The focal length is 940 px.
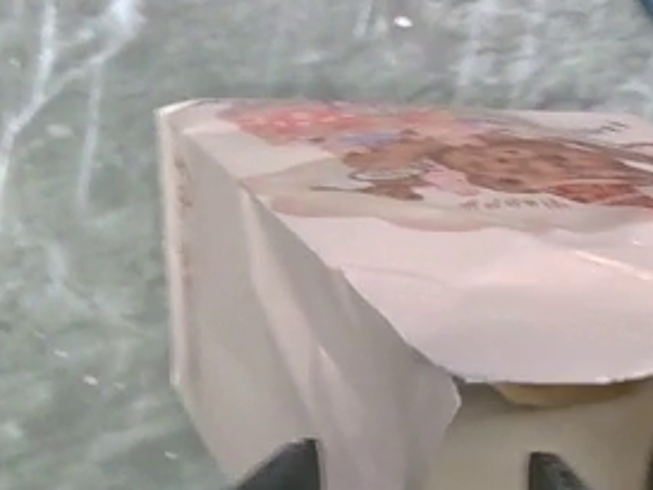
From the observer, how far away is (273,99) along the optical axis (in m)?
0.42

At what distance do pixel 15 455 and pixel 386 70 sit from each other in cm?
22.7

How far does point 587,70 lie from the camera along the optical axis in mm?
469

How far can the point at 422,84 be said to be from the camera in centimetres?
44.1

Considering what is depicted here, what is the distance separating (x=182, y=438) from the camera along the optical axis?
395 millimetres

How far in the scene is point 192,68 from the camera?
1.345 feet

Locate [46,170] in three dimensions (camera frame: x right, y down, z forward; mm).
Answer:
(-108, -28, 389)

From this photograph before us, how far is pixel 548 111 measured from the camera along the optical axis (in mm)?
461

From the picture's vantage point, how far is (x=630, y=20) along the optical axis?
1.573 feet

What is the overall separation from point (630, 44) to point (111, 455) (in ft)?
1.05

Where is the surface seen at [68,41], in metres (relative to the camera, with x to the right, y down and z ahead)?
(-0.100, -0.079, 0.396)

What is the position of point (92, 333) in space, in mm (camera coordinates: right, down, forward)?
(-93, 36, 389)

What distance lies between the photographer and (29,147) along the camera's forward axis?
0.39 m

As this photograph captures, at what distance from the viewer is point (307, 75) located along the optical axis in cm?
42.5

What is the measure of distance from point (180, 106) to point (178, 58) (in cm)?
2.0
